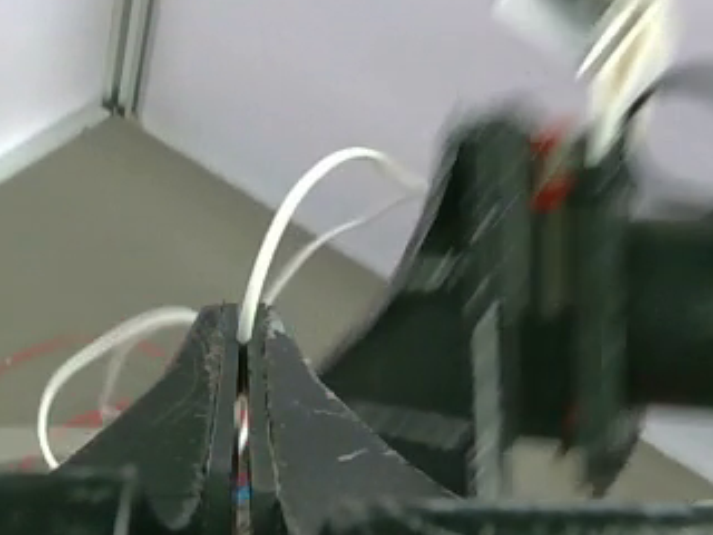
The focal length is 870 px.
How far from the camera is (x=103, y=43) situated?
76.4 centimetres

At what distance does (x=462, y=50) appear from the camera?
651 millimetres

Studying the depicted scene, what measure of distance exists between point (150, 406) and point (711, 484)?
2.187 feet

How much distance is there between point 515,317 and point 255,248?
1.684 ft

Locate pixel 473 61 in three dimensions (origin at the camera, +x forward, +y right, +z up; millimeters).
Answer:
(652, 85, 153)

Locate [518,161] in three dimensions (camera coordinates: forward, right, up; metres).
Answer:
(0.208, 0.037, 0.025)

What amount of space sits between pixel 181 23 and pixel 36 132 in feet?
0.529

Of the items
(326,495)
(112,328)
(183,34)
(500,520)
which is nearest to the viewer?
(500,520)

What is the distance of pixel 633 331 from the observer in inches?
9.12

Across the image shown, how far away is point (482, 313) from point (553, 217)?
34 millimetres

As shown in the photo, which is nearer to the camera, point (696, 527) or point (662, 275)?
point (696, 527)

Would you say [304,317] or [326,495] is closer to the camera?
[326,495]

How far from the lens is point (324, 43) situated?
0.698 metres

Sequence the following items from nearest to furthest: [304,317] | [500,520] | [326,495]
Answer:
[500,520] → [326,495] → [304,317]

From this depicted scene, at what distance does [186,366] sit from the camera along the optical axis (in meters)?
0.112

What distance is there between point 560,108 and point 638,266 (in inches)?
17.06

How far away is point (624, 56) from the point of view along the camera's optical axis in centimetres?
24.2

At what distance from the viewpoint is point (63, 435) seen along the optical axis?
537mm

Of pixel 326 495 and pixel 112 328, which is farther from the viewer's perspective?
pixel 112 328

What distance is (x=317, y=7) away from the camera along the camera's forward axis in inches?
26.88

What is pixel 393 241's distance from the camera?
0.760 m

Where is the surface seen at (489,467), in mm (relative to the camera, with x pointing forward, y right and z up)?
(208, 30, -45)

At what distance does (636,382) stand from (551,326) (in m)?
0.032
